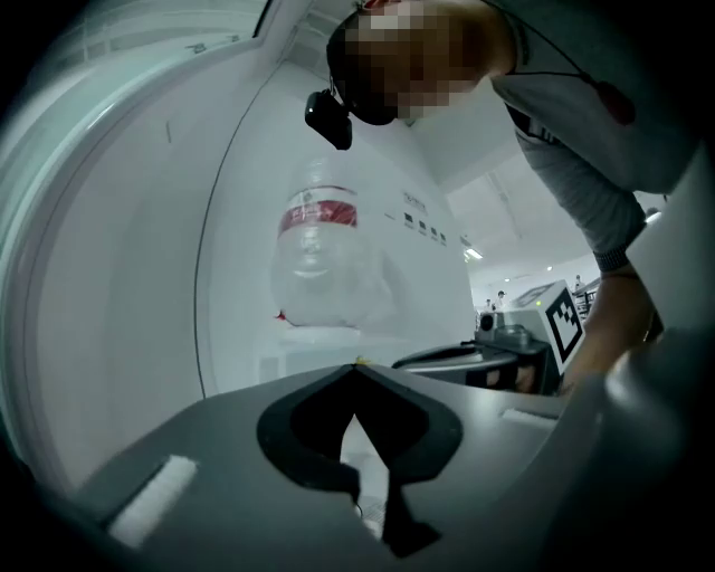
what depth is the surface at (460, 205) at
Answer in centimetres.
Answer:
349.9
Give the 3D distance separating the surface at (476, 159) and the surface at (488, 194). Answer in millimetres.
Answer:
2737
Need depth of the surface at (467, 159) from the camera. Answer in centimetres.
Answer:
127.2
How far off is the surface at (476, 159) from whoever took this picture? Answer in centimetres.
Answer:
120.9
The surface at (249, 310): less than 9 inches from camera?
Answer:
nope
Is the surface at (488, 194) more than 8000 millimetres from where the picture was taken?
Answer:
nope
